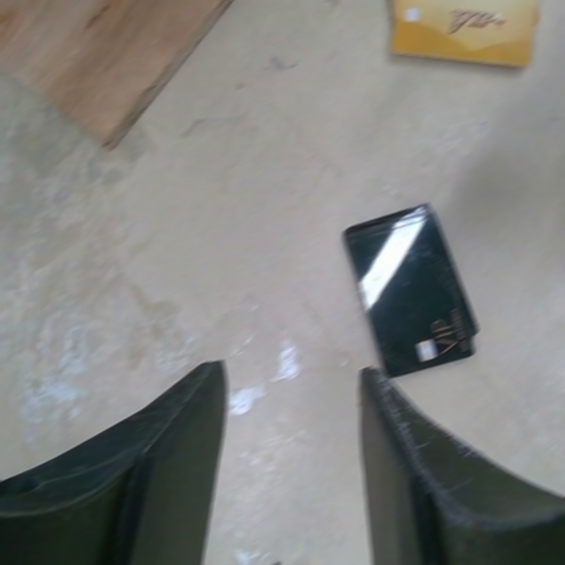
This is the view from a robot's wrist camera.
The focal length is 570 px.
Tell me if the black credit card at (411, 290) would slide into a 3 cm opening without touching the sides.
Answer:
No
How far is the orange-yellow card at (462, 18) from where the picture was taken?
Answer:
35.3 cm
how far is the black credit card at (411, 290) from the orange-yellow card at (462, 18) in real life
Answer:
17.5 cm
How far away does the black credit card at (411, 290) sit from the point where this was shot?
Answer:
33.7 cm
